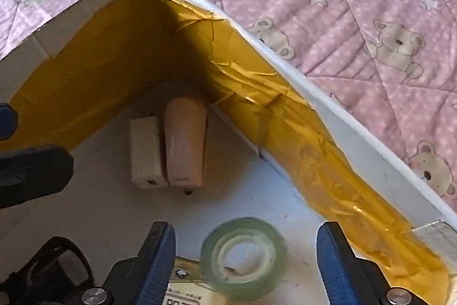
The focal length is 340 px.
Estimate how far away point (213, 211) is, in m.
0.231
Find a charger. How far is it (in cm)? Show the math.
Location: (145, 151)
Opposite edges: (139, 118), (150, 188)
Size in pixels = √((150 - 139)² + (188 - 118)²) = 71 px
Physical size ≈ 4.9 cm
Distance = focal length × physical size / size in pixels = 340 × 4.9 / 71 = 23.5 cm
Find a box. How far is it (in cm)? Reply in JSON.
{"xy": [358, 128], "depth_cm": 12.3}
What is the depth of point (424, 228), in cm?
12.1
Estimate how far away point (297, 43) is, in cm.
28.8
